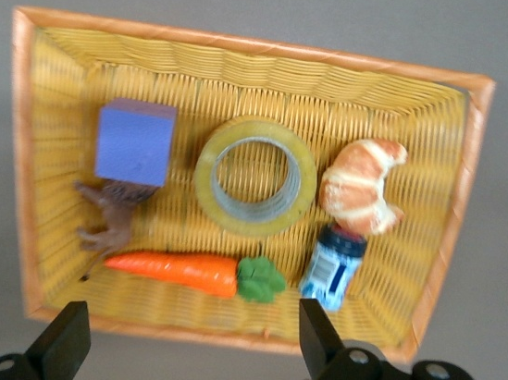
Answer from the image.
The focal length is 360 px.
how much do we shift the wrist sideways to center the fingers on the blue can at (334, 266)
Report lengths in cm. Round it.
13 cm to the right, roughly.
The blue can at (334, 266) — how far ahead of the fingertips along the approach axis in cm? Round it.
18 cm.
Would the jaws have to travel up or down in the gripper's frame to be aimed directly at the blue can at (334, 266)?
It's down.
